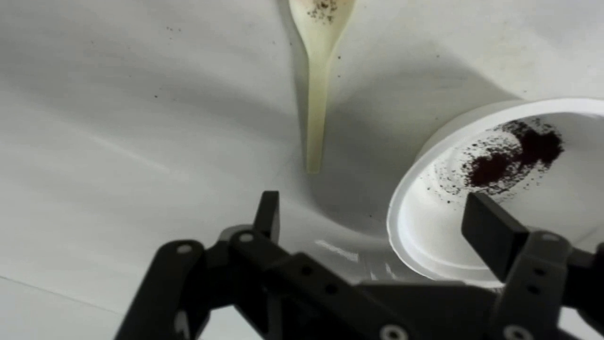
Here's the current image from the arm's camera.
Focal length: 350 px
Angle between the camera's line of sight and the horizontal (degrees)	51
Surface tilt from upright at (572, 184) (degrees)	28
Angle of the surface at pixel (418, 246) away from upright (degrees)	25
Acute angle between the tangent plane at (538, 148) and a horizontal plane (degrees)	2
